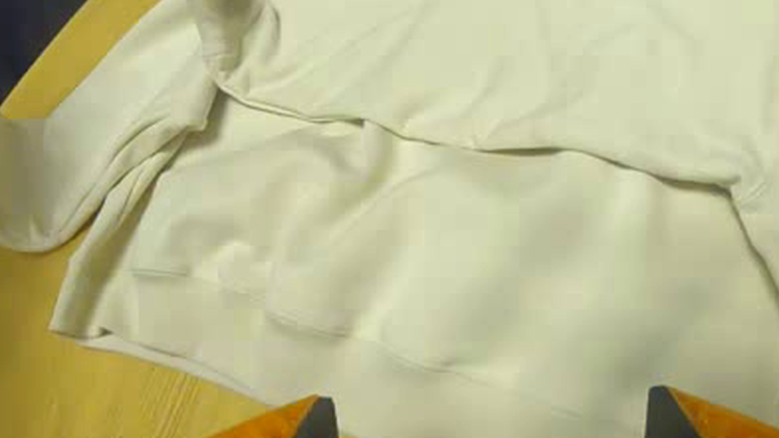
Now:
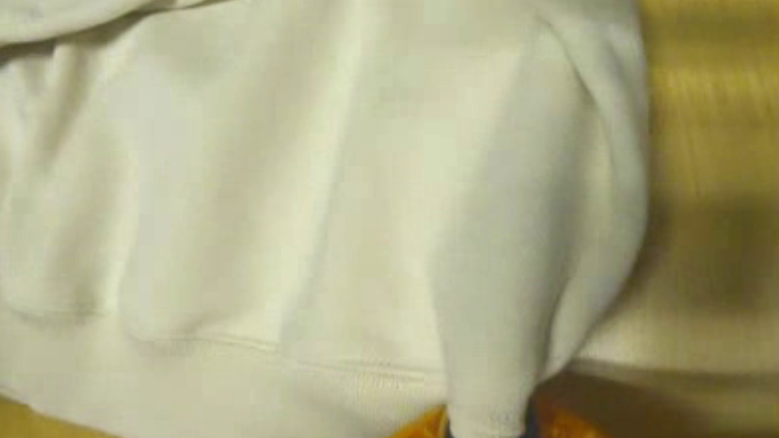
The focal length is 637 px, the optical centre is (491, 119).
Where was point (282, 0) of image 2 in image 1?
[568, 167]
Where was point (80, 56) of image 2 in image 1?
[378, 165]
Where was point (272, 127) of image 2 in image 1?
[544, 261]
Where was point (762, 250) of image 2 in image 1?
out of view
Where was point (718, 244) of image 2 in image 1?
out of view
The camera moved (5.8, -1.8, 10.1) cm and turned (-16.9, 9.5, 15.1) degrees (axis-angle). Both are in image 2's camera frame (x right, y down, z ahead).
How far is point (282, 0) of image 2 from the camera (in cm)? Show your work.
In image 1: (568, 167)
Lens distortion: too large to triangulate
Estimated depth ≈ 22.1 cm
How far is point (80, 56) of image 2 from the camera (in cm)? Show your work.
In image 1: (378, 165)
Lens distortion: too large to triangulate
Estimated depth ≈ 24.4 cm
